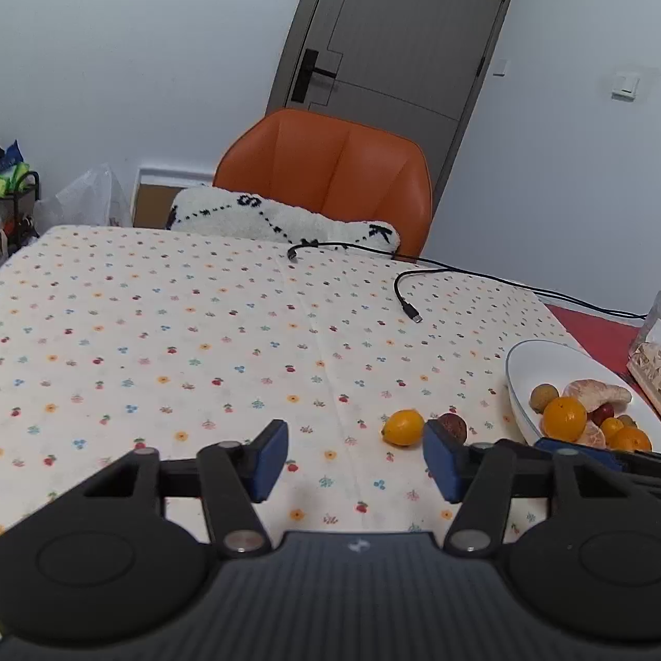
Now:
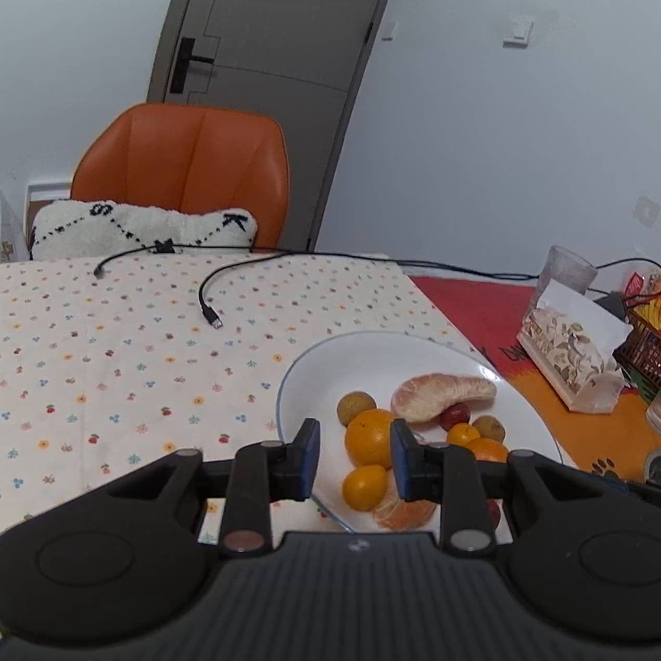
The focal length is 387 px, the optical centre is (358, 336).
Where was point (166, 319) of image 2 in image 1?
[372, 308]
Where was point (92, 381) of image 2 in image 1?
[324, 350]
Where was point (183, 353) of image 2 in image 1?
[398, 339]
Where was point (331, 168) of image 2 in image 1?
[438, 194]
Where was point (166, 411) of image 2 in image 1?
[401, 383]
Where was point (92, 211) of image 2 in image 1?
[240, 201]
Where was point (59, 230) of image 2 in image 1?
[205, 213]
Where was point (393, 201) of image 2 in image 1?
[499, 232]
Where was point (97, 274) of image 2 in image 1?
[290, 258]
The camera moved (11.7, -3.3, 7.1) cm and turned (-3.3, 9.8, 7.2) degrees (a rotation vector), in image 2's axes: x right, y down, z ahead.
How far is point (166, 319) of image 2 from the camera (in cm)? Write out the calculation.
Match in image 1: (372, 308)
Lens distortion: too large to triangulate
Estimated depth ≈ 32.0 cm
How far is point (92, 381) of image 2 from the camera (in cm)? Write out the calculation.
Match in image 1: (324, 350)
Lens distortion: too large to triangulate
Estimated depth ≈ 23.5 cm
